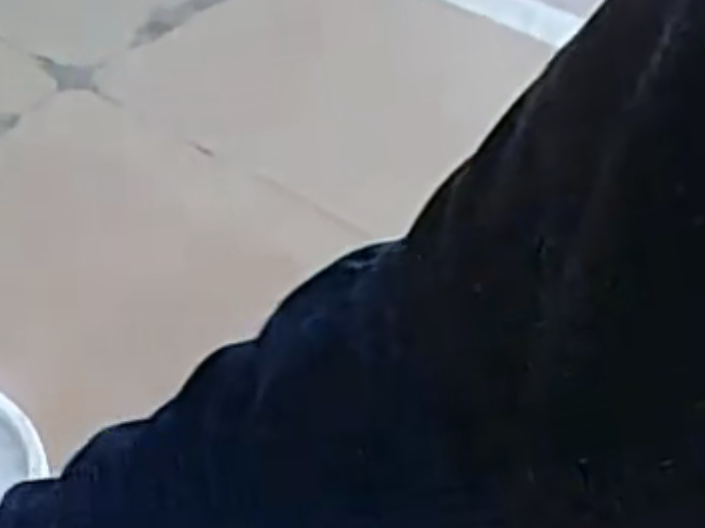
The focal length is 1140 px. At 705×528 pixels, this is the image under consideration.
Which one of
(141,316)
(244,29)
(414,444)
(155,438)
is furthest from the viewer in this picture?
(244,29)

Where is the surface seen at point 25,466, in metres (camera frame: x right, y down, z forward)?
(-0.247, 0.153, 0.827)

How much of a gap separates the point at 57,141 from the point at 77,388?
0.28m

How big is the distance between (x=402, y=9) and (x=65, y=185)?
0.65 metres

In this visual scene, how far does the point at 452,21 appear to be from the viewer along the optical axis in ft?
5.31

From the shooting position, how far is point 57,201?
1.09 meters

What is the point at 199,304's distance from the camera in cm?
121.9

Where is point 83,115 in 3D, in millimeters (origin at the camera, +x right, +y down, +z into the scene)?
(-277, -153, 1140)

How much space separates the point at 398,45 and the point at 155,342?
56.8cm

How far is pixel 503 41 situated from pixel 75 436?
83.1 centimetres

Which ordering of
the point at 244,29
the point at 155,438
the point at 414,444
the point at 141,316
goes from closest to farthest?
the point at 414,444 → the point at 155,438 → the point at 141,316 → the point at 244,29

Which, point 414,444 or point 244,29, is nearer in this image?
point 414,444

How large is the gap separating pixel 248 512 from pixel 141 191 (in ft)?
2.54

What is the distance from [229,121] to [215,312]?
294 millimetres

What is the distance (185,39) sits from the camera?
1.34 m

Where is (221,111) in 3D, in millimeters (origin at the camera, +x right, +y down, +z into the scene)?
(-165, -189, 1405)

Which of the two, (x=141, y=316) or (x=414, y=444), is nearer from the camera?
(x=414, y=444)

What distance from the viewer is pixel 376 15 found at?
1517 mm

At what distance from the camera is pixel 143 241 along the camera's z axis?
1.16 m

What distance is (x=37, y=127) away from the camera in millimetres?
1106

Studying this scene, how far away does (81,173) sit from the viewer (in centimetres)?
108.9

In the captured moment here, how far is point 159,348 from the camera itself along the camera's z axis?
122.1 centimetres

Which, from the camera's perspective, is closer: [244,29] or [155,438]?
[155,438]
